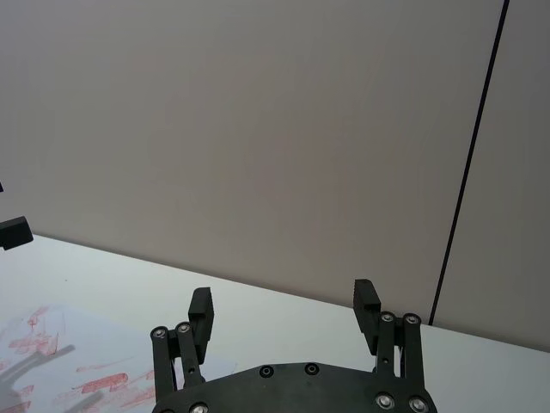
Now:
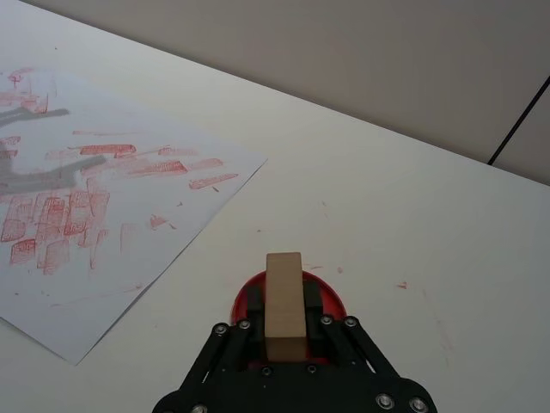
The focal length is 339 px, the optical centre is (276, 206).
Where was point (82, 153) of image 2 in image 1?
[83, 392]
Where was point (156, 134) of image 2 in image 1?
[145, 357]
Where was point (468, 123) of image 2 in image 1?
[402, 293]
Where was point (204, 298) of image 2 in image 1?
out of view
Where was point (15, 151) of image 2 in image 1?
[29, 401]
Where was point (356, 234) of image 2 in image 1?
out of view
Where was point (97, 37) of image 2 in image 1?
[99, 261]
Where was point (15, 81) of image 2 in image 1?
[33, 324]
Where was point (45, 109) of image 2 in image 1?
[55, 349]
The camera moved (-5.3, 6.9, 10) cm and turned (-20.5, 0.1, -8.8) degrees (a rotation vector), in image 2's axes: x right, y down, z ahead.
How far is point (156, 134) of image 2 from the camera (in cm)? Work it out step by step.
Match in image 1: (145, 357)
Lens distortion: small
Corrected for the turn = (145, 357) rotated by (20.5, -0.1, 8.8) degrees = (143, 208)
Parallax in y = 208 - 134 = 74 px
Pixels from centre = 208 - 206 = 2 px
Depth = (focal length * move down - pixels from centre * move ahead) / parallax = (339 * 6.9 - 2 * 10) / 74 = (2339.1 - 20) / 74 = 2319.1 / 74 = 31.3 cm
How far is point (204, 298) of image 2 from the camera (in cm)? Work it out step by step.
Match in image 1: out of view, so can't triangulate
Estimated depth ~ 20.1 cm
